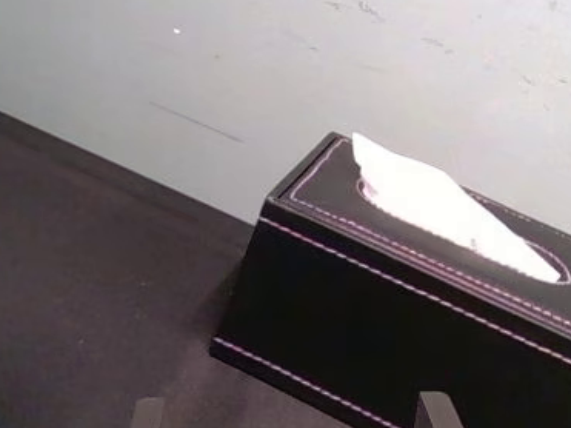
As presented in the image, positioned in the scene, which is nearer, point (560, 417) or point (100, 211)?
point (560, 417)

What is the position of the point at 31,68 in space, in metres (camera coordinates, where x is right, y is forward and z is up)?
(-0.316, 0.750, 0.181)

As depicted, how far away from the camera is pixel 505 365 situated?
10.18 inches

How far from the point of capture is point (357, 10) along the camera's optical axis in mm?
618

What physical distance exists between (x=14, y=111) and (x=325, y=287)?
650mm

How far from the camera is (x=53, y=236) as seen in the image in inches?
13.79

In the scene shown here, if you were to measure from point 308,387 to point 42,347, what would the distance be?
0.129 metres

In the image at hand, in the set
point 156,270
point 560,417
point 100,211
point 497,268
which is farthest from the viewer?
point 100,211

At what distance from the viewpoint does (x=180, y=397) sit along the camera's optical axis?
0.275 m

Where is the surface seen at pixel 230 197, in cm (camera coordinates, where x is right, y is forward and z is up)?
(-6.7, 73.1, 1.9)

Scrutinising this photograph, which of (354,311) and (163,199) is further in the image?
(163,199)

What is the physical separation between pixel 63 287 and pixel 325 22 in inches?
16.66

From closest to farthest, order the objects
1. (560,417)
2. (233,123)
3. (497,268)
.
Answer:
1. (560,417)
2. (497,268)
3. (233,123)

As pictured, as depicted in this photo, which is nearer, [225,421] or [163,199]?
[225,421]

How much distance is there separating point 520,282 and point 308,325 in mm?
98

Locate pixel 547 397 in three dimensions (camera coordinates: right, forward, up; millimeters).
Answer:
(111, 258, -79)

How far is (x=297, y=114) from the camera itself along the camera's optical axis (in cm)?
67.3

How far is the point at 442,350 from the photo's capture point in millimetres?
265

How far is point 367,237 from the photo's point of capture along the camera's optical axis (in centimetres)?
26.4

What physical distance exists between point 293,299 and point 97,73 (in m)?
0.543

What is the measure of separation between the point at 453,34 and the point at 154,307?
1.385ft

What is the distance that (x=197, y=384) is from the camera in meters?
0.287

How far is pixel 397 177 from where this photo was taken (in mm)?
307
